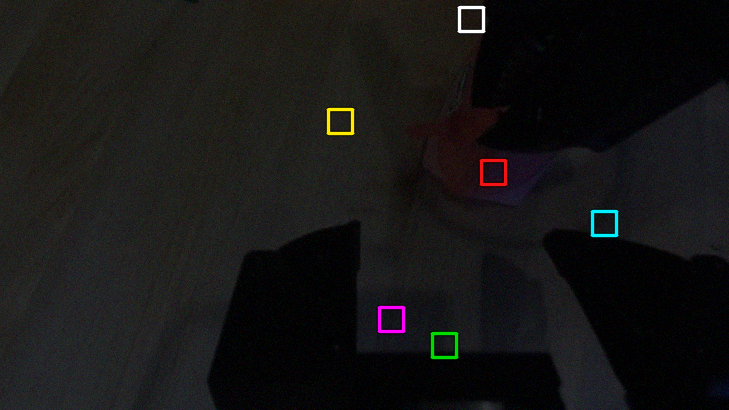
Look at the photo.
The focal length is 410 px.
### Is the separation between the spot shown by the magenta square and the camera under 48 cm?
yes

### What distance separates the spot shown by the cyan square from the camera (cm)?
30

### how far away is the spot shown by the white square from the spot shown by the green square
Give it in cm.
26

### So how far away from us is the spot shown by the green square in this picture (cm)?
28

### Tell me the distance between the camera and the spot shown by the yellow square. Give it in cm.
32

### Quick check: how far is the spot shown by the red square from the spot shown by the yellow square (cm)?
12

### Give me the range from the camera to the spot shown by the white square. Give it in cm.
35

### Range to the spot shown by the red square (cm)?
27

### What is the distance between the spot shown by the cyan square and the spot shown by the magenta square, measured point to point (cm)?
17

